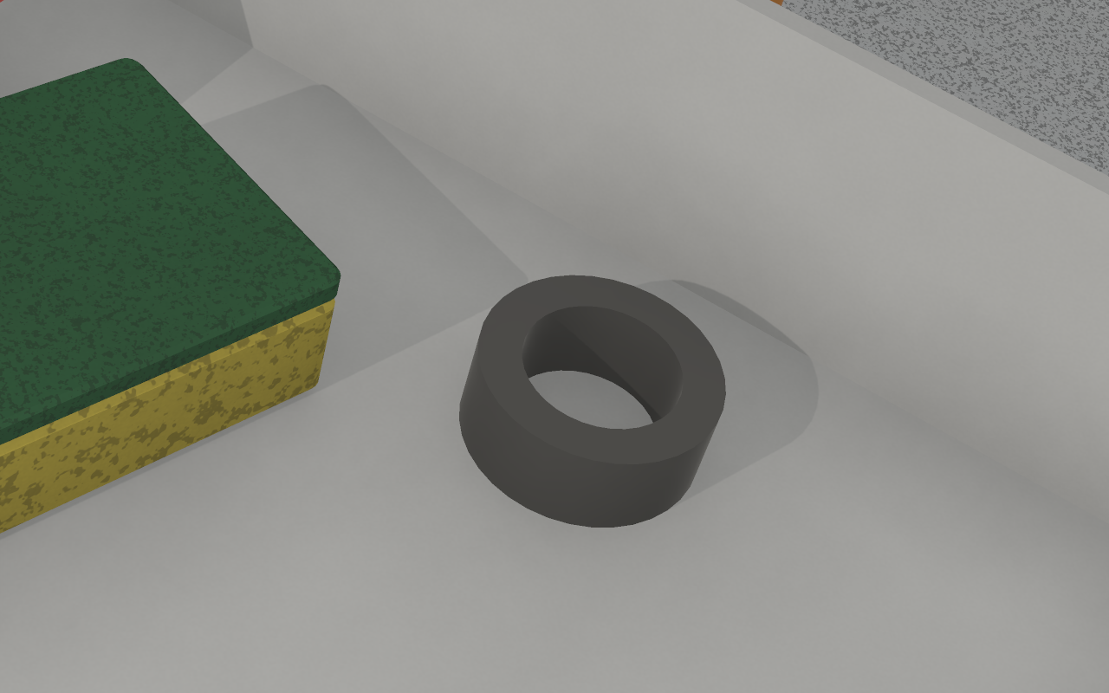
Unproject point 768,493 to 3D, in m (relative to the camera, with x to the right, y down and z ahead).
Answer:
(0.043, 0.029, 0.412)

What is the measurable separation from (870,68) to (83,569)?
0.566 feet

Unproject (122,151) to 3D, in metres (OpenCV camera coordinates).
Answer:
(-0.082, -0.037, 0.391)

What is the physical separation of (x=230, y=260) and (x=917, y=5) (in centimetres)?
154.2

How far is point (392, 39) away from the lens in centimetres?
44.8

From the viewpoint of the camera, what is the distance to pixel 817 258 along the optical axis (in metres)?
0.42

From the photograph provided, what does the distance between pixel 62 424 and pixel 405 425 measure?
2.92 inches

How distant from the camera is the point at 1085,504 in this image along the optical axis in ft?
1.40

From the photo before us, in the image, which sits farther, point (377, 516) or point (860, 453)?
point (860, 453)

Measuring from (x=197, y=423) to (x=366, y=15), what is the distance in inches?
4.41

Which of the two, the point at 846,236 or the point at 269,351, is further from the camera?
the point at 846,236

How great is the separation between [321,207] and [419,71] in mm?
38

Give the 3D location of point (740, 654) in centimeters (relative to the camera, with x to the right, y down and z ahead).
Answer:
(3.4, 5.7, 38.2)

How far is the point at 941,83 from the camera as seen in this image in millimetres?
1770

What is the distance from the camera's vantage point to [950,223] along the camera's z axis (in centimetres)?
40.4

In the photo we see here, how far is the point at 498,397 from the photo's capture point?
387 mm

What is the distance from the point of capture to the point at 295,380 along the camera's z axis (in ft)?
1.29

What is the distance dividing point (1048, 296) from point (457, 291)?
120mm

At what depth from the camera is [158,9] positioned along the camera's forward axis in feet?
1.55

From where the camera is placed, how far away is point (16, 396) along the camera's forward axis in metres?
0.34
